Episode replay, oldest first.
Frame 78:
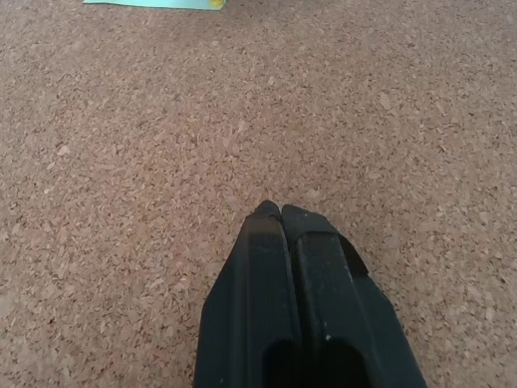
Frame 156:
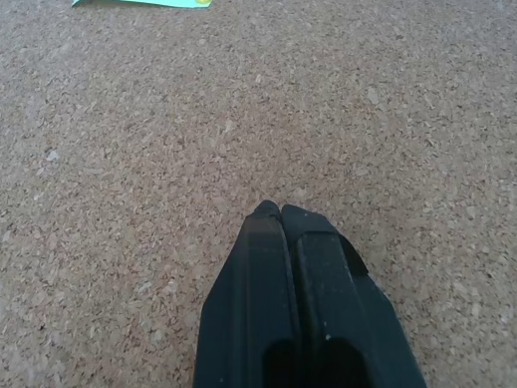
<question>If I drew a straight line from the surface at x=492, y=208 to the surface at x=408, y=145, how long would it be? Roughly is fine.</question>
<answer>28 millimeters</answer>
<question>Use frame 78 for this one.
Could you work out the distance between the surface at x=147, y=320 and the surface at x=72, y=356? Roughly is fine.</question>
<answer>18 millimeters</answer>
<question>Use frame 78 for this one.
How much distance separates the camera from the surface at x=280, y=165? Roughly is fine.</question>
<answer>120 millimeters</answer>
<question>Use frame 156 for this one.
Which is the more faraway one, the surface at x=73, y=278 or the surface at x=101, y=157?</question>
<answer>the surface at x=101, y=157</answer>
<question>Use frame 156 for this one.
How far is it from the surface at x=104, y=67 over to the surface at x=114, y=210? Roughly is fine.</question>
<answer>73 millimeters</answer>
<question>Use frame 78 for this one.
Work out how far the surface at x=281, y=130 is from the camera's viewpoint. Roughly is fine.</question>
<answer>128 millimeters</answer>
